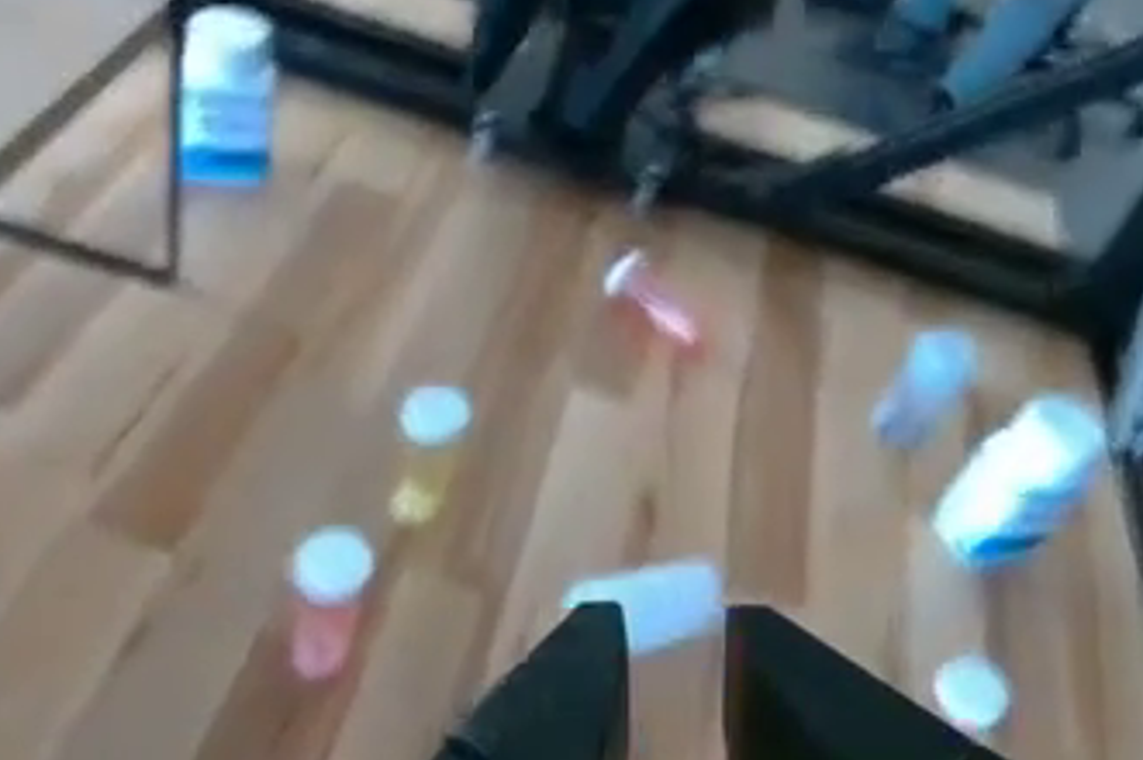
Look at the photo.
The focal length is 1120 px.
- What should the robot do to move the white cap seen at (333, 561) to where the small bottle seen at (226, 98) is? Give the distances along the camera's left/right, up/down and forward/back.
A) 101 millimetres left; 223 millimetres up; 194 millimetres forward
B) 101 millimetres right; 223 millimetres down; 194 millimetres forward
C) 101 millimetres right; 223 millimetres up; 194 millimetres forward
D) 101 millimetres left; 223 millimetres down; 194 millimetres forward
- A
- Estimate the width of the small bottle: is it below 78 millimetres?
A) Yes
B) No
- A
